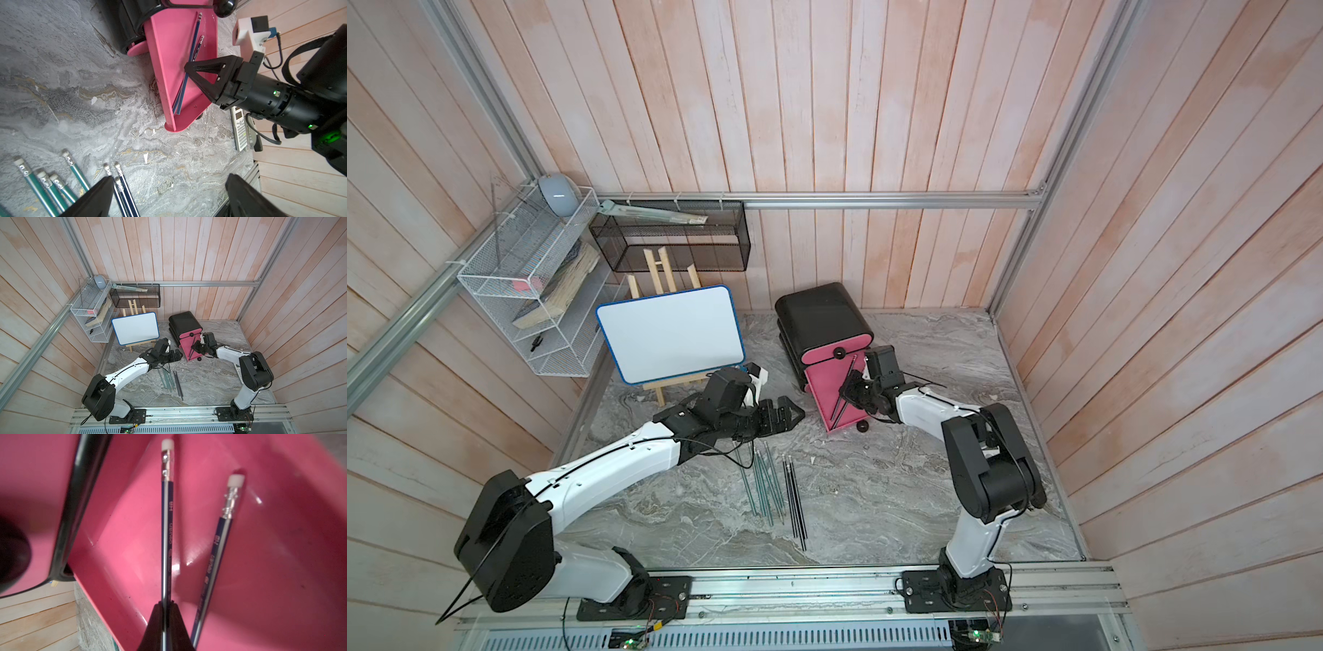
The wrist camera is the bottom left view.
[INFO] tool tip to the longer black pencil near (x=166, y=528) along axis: 0.7 centimetres
